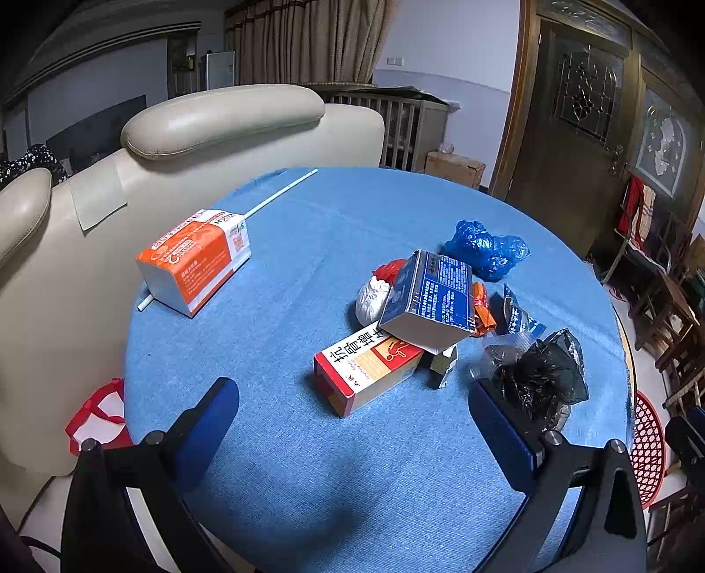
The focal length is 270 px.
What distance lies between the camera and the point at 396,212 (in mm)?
505

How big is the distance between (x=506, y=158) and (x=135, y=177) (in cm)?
268.0

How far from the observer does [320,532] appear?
5.64 inches

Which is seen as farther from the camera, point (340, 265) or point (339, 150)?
point (339, 150)

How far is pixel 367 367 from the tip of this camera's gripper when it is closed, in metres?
0.074

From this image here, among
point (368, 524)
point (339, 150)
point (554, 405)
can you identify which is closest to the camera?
point (368, 524)

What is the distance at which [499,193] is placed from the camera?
2.201 m

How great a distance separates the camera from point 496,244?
35.2 cm

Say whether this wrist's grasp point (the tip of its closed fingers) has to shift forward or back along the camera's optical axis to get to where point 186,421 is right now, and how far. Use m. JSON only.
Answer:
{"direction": "back", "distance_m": 0.060}

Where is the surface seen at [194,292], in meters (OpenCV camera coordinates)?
(-0.179, -0.011, 0.270)

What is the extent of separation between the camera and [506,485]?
6.53 inches

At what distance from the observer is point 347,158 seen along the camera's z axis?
0.805m

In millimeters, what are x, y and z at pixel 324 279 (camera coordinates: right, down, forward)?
(-35, -30, 344)

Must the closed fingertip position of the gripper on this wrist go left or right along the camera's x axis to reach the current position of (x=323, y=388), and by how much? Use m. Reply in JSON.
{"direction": "left", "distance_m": 0.024}

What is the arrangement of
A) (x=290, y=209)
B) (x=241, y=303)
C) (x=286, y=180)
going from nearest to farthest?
(x=241, y=303), (x=290, y=209), (x=286, y=180)

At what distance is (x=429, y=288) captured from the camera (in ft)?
0.705

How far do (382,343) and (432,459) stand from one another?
10.9cm

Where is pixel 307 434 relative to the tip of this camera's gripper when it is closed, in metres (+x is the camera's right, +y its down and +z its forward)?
(-0.036, 0.074, 0.072)

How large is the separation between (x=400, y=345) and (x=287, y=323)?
0.130 m

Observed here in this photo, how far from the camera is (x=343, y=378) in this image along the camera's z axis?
0.635 ft

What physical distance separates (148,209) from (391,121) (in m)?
2.004

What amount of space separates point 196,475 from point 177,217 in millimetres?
565

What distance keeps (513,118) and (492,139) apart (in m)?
0.314

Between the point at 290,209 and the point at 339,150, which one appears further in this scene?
the point at 339,150

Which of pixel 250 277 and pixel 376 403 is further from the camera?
pixel 250 277

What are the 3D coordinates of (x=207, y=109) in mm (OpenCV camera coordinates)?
(-285, -382, 377)

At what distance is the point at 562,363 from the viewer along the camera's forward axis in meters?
0.167
